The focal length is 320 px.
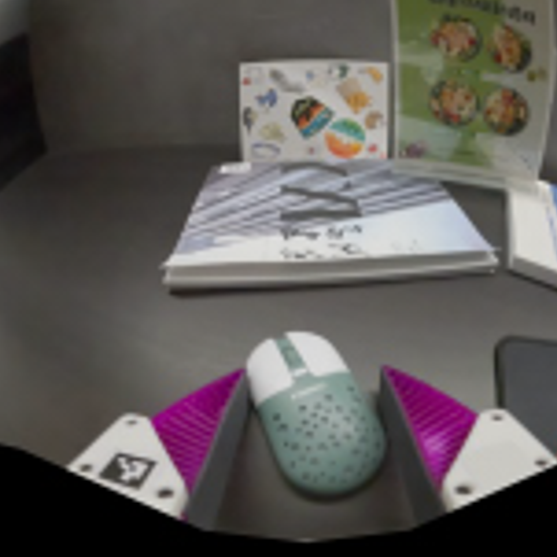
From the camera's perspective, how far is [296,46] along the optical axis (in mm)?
381

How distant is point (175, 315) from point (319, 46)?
1.324ft

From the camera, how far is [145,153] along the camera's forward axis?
552 mm

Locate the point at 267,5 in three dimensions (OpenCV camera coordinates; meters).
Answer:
(-0.027, -0.395, 0.345)

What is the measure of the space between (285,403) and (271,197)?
0.848 feet

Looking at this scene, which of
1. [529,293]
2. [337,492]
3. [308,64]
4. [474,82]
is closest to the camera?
[337,492]

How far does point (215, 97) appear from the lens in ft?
1.56

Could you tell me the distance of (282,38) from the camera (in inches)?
14.88

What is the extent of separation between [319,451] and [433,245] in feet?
0.71

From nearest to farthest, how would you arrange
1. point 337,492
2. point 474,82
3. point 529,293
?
point 337,492 → point 529,293 → point 474,82

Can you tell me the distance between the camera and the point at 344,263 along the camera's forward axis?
0.26 metres

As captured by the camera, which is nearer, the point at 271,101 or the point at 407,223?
the point at 407,223

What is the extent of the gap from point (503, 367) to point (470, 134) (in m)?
0.29

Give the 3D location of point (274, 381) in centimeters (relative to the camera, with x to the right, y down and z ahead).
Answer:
(-0.3, 5.3, 16.0)

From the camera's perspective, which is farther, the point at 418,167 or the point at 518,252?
the point at 418,167

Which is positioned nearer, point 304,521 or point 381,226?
point 304,521

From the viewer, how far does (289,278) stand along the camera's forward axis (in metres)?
0.26

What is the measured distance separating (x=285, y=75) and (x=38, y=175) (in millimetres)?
625

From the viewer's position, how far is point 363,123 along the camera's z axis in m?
0.40

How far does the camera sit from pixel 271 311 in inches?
9.94

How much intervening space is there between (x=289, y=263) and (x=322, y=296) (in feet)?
0.12

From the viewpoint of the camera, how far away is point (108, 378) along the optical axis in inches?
8.28

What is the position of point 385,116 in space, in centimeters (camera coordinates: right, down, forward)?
(14.7, -22.6, 39.3)
